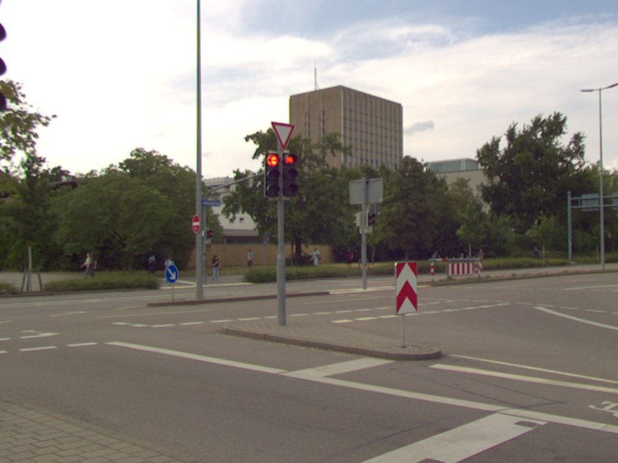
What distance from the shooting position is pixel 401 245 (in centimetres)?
6680

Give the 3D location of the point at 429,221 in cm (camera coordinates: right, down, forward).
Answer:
(1258, -107, 6676)

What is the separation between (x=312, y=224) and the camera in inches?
1984

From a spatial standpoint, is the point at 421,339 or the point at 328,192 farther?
the point at 328,192

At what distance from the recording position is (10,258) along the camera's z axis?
50.8 metres

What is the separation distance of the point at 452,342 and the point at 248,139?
1857 inches

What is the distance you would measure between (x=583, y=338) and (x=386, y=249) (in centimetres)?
6255

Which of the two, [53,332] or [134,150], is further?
[134,150]

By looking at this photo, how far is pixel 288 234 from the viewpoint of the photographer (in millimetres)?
51135

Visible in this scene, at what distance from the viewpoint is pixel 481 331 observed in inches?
496

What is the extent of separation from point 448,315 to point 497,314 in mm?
1180

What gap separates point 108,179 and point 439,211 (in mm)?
45667

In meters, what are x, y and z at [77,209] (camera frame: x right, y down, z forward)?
(-13.85, -1.31, 39.71)

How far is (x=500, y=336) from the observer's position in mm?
11926

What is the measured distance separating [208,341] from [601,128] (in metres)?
39.3

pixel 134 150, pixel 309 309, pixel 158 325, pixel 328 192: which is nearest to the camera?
pixel 158 325

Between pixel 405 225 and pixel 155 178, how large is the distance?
31.6 m

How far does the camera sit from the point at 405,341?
1140cm

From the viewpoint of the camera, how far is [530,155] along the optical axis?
77864 mm

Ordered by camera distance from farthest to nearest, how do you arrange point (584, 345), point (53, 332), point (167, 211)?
1. point (167, 211)
2. point (53, 332)
3. point (584, 345)

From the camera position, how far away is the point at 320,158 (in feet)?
182

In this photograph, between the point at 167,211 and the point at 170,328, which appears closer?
the point at 170,328

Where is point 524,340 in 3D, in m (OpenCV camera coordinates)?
(3.91, 1.92, 11.53)
